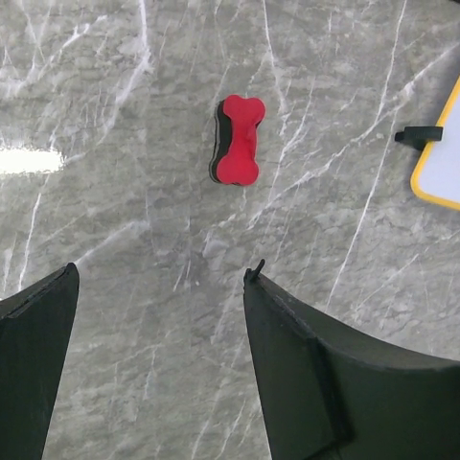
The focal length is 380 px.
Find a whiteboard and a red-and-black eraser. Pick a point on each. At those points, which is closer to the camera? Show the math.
Whiteboard: at (448, 176), depth ~ 34.3 cm
Red-and-black eraser: at (239, 117), depth ~ 30.3 cm
Compare the depths: 30.3 < 34.3
Answer: red-and-black eraser
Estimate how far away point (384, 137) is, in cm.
36.8
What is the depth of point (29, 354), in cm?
10.2
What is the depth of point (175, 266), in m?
0.329
